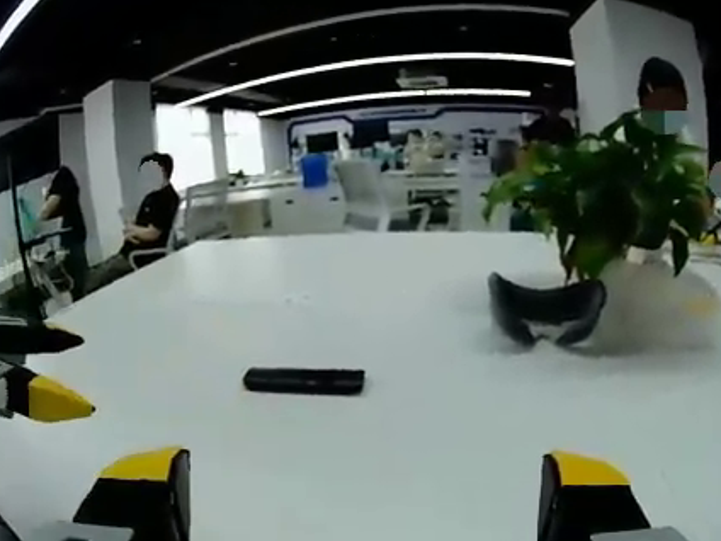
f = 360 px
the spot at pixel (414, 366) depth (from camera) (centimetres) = 43.7
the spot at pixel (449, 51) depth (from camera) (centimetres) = 364.3
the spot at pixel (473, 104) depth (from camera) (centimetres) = 454.0
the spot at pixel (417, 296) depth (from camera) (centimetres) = 64.6
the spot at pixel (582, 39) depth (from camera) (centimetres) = 227.5
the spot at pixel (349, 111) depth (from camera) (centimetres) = 485.4
